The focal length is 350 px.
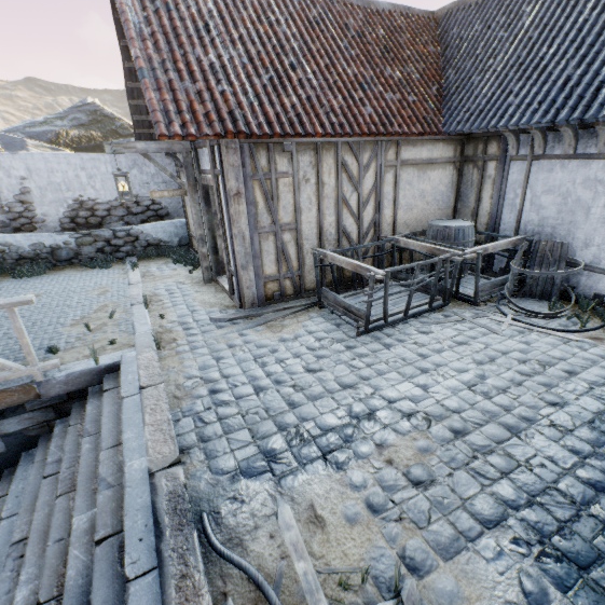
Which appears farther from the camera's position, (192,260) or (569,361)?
(192,260)

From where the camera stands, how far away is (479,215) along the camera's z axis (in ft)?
24.6

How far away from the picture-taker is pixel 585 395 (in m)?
3.78

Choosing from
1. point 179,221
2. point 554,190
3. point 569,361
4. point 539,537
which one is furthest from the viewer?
point 179,221

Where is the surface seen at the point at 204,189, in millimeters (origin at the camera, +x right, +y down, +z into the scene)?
(-2051, -2389, 7418)

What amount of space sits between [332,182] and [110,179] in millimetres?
7384

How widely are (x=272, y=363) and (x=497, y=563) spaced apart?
3210 millimetres

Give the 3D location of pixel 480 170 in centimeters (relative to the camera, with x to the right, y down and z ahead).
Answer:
(382, -282, 722)

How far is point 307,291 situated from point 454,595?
5238 millimetres

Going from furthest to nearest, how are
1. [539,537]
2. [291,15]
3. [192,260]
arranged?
[192,260]
[291,15]
[539,537]

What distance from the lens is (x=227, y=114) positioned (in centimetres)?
534

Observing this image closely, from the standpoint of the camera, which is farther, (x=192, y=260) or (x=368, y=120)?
(x=192, y=260)

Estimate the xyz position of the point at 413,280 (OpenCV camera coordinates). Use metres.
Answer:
(1.75, -0.34, 5.33)

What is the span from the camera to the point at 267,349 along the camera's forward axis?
518 centimetres

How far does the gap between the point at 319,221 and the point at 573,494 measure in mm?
5215

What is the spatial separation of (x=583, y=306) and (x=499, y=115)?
3.60m

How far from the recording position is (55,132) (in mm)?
21221

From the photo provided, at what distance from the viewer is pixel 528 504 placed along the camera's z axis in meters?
2.66

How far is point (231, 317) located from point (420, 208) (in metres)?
4.67

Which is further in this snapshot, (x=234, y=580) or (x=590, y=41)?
(x=590, y=41)

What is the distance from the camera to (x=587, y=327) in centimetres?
520

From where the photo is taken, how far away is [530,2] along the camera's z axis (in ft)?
21.7

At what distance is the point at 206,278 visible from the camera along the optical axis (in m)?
8.10
